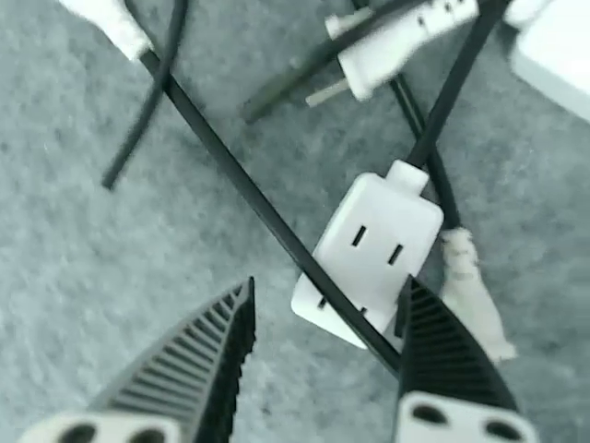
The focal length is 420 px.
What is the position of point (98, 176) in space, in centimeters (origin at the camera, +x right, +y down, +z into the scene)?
(-7.2, -1.7, 15.4)

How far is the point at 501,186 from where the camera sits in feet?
0.433

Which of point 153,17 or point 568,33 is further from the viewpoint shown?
point 153,17

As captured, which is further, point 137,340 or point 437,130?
point 137,340

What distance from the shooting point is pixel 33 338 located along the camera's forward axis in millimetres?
170

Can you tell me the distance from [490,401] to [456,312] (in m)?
0.054

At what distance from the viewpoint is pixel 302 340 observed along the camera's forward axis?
0.495ft

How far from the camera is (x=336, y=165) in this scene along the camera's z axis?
139 mm

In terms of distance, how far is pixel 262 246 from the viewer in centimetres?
14.8

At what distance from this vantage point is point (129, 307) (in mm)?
161

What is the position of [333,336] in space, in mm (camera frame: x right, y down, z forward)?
(14, 41, 149)

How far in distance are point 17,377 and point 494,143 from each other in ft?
0.673

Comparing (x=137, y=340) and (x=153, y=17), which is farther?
(x=137, y=340)

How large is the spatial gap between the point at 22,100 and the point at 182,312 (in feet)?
0.324

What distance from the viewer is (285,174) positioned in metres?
0.142

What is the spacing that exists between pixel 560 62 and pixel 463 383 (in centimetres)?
8.6

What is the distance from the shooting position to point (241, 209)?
147mm

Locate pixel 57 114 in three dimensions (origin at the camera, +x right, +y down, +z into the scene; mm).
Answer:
(-87, -39, 153)

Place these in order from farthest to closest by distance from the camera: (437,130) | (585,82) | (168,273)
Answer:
(168,273), (437,130), (585,82)

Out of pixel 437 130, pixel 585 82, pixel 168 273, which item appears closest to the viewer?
pixel 585 82

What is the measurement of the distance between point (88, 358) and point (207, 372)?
10.4cm

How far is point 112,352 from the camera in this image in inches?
6.49

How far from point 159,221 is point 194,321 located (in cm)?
6.0
